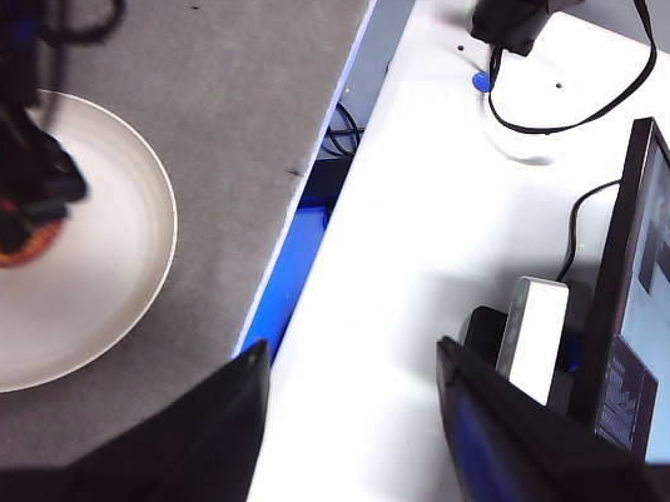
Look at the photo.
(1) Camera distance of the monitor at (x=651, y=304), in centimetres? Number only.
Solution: 33.0
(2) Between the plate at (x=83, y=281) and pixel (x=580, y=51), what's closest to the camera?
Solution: plate at (x=83, y=281)
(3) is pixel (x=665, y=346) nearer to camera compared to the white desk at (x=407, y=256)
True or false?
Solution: True
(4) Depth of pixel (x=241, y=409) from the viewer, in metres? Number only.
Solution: 0.106
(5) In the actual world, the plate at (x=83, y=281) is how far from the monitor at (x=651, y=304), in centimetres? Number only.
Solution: 35.2
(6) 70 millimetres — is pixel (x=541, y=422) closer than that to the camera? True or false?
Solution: False
